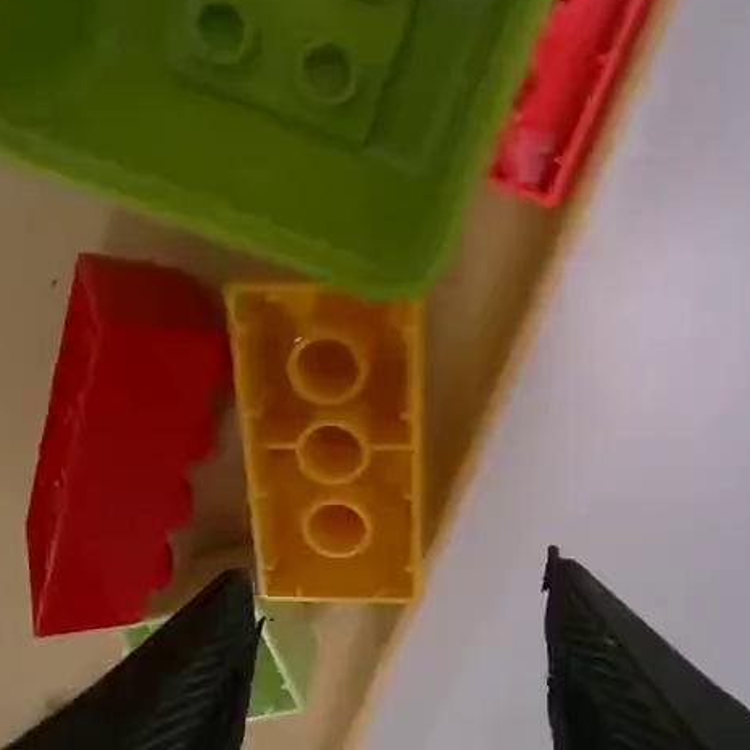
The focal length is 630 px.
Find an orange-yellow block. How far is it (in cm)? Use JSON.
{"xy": [333, 533], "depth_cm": 12.2}
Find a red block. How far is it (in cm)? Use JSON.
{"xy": [118, 444], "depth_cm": 10.9}
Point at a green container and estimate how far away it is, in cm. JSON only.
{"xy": [241, 155], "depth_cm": 8.6}
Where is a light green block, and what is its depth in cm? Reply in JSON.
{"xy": [284, 662], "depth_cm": 13.1}
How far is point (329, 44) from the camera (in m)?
0.09
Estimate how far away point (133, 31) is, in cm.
8.8
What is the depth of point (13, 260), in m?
0.13
